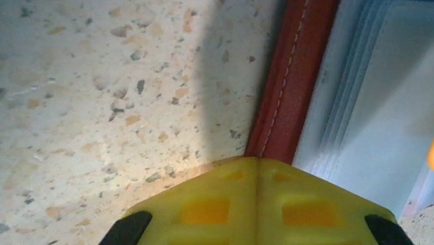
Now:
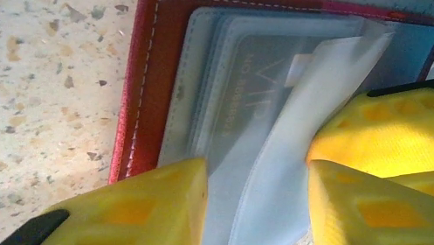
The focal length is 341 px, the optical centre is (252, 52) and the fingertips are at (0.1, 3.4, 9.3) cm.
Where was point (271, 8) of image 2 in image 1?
out of view
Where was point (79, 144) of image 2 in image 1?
[224, 121]
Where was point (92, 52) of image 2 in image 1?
[247, 27]
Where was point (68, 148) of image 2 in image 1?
[216, 123]
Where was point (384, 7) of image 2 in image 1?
out of view
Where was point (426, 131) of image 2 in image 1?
out of view
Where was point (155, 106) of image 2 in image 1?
[299, 88]
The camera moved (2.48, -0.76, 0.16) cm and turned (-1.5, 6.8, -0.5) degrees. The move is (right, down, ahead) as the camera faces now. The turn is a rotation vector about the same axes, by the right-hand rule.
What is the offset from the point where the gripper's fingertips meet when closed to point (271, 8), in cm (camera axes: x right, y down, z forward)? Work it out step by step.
In image 1: out of view, so can't triangulate
Depth ≈ 9.3 cm
Right of the camera = (x - centre x) · depth / focal length = (271 - 252) · 9.3 / 341 = 0.5 cm
Down from the camera = (y - centre y) · depth / focal length = (8 - 52) · 9.3 / 341 = -1.2 cm
Offset = (right, down, depth) - fingertips = (0.5, -1.2, 9.3) - (0.1, 3.4, 9.3) = (0.4, -4.6, 0.0) cm
Is that point where the fingertips would close? no
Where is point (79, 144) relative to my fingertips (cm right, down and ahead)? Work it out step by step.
In image 1: (224, 121)
Lens distortion: small
Corrected for the turn = (224, 121) rotated by (1.5, -6.8, 0.5) degrees = (182, 112)
Disparity in x = 182 - 79 = 103 px
Pixels from centre = 182 - 252 = -70 px
Depth = (focal length · move right - pixels from centre · move ahead) / disparity = (341 · 2.48 - (-70) · 0.16) / 103 = (845.68 - (-11.2)) / 103 = 856.88 / 103 = 8.3 cm
Right of the camera = (x - centre x) · depth / focal length = (79 - 252) · 8.3 / 341 = -4.2 cm
Down from the camera = (y - centre y) · depth / focal length = (144 - 52) · 8.3 / 341 = 2.2 cm
Offset = (right, down, depth) - fingertips = (-4.2, 2.2, 8.3) - (0.1, 3.4, 9.3) = (-4.3, -1.2, -1.0) cm
Is that point where the fingertips would close? maybe
